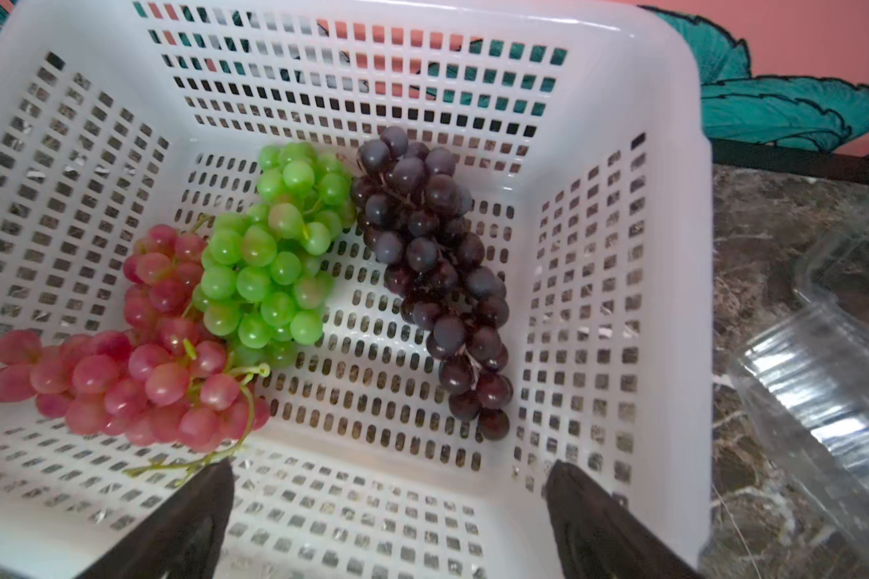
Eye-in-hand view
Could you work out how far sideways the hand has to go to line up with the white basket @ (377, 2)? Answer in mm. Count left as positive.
+6

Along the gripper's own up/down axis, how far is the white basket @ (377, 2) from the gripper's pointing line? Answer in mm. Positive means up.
+130

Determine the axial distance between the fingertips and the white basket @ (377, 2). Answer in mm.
146

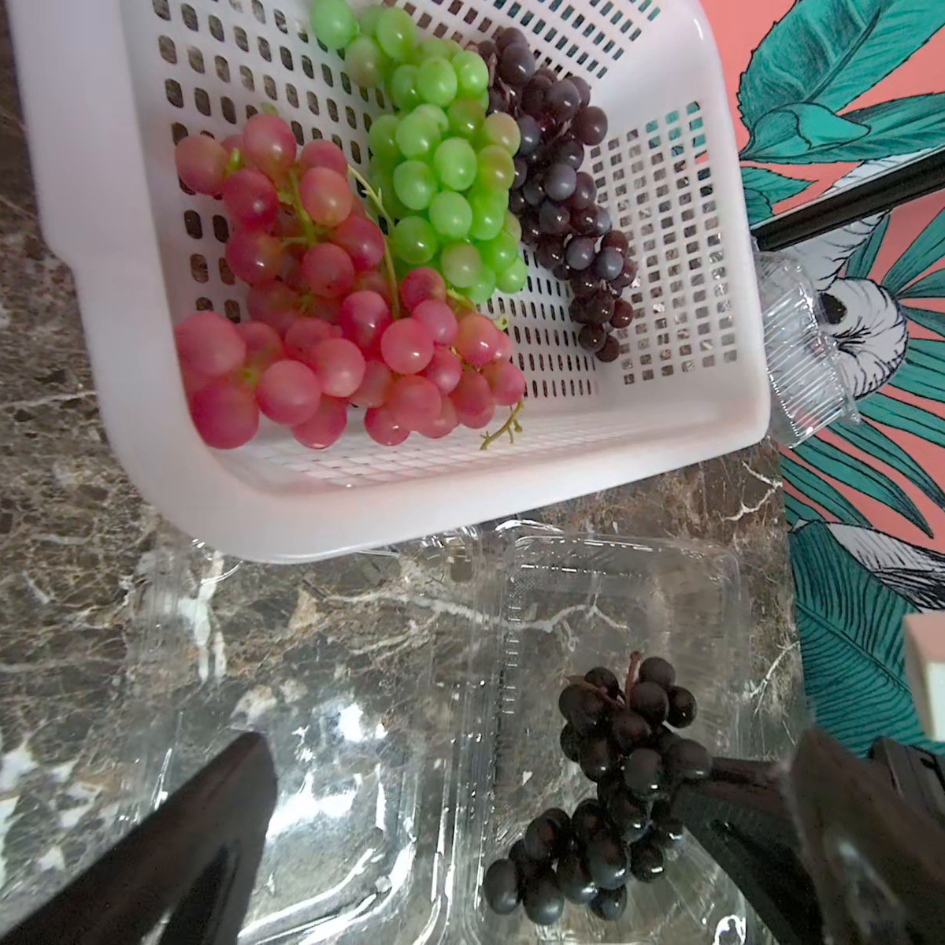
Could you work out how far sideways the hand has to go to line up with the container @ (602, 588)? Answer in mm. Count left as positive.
-52

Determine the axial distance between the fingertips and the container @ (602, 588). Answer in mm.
228

